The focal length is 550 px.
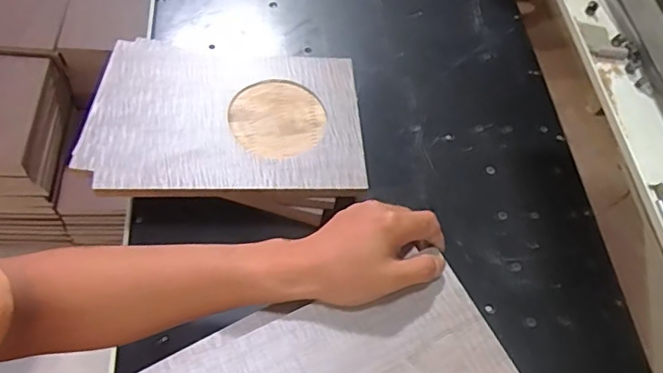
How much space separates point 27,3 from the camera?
1.496 m

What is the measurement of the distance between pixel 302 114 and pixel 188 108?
13.8 cm

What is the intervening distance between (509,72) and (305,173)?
42.0 centimetres

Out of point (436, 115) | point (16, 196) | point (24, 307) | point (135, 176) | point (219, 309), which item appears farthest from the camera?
point (16, 196)

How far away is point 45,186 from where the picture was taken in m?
1.246

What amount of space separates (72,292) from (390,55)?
0.586m

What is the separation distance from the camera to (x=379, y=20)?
894 millimetres

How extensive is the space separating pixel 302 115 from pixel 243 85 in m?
0.086

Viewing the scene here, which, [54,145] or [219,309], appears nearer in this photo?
[219,309]

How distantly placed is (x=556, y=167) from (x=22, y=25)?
1452 mm

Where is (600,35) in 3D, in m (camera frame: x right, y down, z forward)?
(0.296, -0.167, 0.605)

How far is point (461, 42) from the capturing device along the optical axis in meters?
0.879

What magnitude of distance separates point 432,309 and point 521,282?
0.250m

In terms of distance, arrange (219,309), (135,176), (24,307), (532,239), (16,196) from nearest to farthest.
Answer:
1. (24,307)
2. (219,309)
3. (135,176)
4. (532,239)
5. (16,196)

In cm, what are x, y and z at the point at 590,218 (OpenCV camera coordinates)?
(35.0, 4.4, 74.3)

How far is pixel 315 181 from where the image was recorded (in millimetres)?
631

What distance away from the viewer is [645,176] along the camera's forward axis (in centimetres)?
50.3

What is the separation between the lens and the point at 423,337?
0.459m

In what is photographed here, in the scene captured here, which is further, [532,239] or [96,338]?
[532,239]

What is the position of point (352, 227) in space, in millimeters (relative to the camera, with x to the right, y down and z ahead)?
(18, 35, 461)

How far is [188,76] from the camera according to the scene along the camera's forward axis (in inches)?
27.06

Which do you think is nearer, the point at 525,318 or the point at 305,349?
the point at 305,349

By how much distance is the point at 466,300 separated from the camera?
482 millimetres
